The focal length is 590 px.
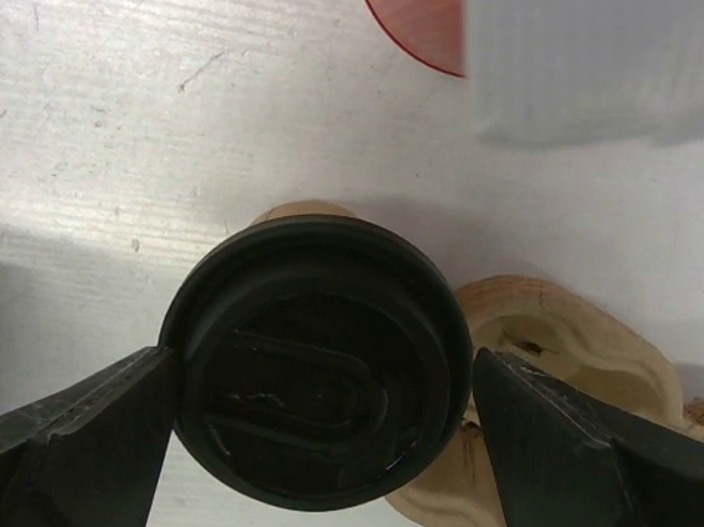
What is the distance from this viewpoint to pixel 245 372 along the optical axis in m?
0.15

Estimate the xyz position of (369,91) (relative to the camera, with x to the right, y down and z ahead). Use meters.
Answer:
(0.007, -0.068, 0.231)

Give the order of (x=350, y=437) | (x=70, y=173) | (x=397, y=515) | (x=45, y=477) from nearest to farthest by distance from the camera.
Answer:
(x=45, y=477), (x=350, y=437), (x=70, y=173), (x=397, y=515)

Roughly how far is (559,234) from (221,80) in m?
0.16

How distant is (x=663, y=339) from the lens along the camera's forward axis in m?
0.28

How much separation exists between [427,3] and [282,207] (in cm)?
11.4

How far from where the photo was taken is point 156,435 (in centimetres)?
13.2

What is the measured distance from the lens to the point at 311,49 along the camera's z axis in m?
0.22

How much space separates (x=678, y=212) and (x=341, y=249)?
0.599ft

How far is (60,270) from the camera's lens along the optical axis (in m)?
0.24

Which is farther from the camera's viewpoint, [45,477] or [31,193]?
[31,193]

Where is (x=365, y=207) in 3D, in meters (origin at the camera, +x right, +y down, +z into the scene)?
(0.005, -0.023, 0.246)

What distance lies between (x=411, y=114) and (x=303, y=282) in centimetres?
11.7

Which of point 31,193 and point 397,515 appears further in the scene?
point 397,515

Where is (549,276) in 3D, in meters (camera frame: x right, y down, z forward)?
(0.088, 0.006, 0.264)

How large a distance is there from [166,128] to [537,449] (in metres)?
0.18

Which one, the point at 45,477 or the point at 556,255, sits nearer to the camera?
the point at 45,477

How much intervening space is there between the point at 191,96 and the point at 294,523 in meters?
0.21

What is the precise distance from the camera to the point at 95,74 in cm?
21.8

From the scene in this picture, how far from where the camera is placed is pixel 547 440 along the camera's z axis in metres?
0.10

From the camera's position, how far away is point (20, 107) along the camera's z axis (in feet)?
0.72

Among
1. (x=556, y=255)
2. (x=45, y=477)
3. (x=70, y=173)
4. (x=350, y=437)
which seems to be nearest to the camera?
(x=45, y=477)

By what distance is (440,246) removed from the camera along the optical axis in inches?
10.03
